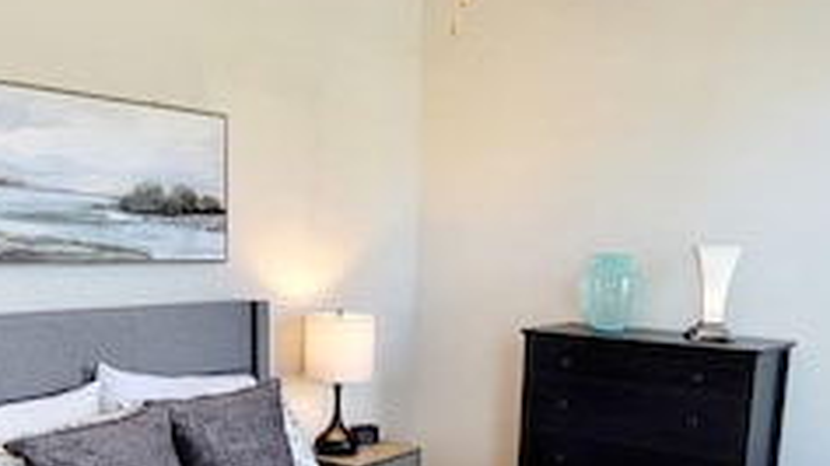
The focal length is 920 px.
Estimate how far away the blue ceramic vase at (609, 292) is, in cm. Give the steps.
Edge pixels: (609, 251), (609, 332)
True span ≈ 32.7 cm
Span in pixels = 332 - 251 = 81 px
Distance = focal length · true span / span in pixels = 920 · 32.7 / 81 = 371.4 cm
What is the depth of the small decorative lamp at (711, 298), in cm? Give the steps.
Edge pixels: (719, 243), (709, 341)
True span ≈ 36.8 cm
Span in pixels = √((719 - 709)² + (341 - 243)²) = 99 px
Distance = focal length · true span / span in pixels = 920 · 36.8 / 99 = 342.0 cm
